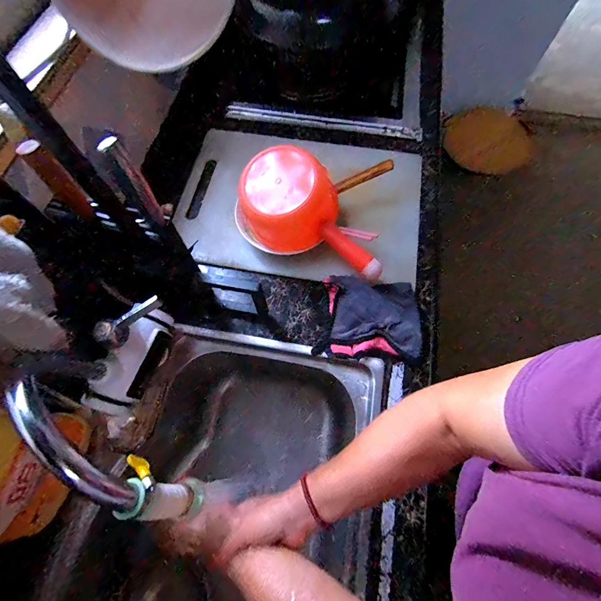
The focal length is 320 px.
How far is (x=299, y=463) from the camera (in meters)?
0.632

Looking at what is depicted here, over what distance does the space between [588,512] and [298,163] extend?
0.507m

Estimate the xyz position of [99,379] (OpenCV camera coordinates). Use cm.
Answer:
(-26.1, 10.2, 41.5)

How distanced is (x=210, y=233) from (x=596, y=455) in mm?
597

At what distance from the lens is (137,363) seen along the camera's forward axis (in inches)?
17.93

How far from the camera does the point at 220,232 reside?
615 mm

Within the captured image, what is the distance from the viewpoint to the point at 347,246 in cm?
55.2

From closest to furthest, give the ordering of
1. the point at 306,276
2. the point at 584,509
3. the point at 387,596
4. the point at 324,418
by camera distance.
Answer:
the point at 584,509
the point at 387,596
the point at 306,276
the point at 324,418

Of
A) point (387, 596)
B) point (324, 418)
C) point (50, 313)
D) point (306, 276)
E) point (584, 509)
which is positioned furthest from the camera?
point (324, 418)

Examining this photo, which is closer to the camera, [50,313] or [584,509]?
[584,509]

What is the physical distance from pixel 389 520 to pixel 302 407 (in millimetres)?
275

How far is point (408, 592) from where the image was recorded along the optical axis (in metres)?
0.416

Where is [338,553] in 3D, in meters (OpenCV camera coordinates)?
(0.051, 0.339, 0.429)

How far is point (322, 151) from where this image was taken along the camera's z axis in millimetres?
717

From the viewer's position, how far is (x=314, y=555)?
42.0cm

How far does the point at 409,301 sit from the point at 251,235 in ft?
1.010

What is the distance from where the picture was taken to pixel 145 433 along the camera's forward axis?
501 mm

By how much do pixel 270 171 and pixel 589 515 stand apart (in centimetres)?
51.6

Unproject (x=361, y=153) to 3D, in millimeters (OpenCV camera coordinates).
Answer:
(133, -324, 704)

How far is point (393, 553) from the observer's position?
436mm

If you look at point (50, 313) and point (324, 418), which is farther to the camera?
point (324, 418)

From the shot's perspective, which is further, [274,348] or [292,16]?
[292,16]

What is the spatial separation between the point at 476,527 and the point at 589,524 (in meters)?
0.103
